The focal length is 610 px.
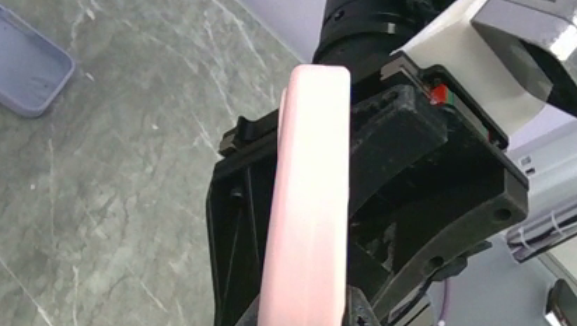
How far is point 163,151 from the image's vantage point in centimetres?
55.1

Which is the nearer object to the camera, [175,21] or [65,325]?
[65,325]

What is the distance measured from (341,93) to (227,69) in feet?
1.890

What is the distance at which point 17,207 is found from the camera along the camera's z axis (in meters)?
0.437

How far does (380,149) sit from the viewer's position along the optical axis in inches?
7.61

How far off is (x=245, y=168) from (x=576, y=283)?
0.929m

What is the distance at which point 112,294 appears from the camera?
0.444 m

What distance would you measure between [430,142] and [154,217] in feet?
1.154

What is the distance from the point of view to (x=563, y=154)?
494 millimetres

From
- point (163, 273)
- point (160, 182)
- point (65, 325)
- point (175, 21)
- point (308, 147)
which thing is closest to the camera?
point (308, 147)

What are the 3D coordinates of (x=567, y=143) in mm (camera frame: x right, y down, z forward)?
(236, -17, 495)

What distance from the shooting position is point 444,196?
0.743 ft

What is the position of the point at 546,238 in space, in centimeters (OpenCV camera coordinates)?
(36.7, 10.7, 82.3)

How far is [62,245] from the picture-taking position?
0.441m

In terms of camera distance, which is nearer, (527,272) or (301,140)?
(301,140)

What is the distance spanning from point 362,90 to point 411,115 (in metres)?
0.029

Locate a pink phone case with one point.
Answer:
(304, 207)

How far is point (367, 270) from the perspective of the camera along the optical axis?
230 mm
